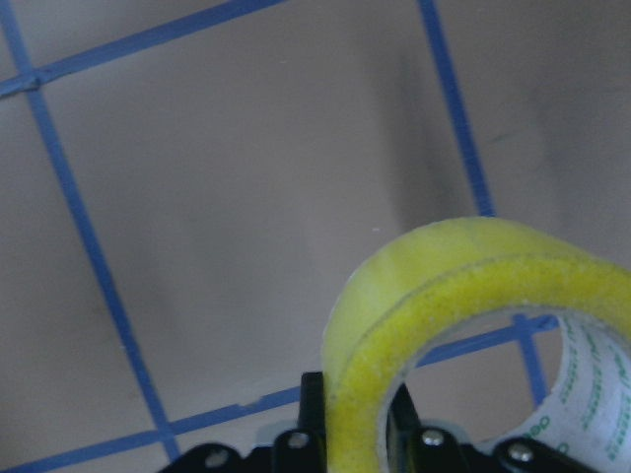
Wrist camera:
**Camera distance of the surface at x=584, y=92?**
26.8 cm.

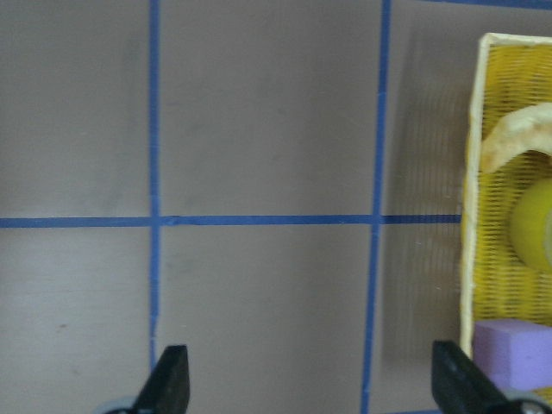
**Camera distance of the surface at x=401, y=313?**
46.0 cm.

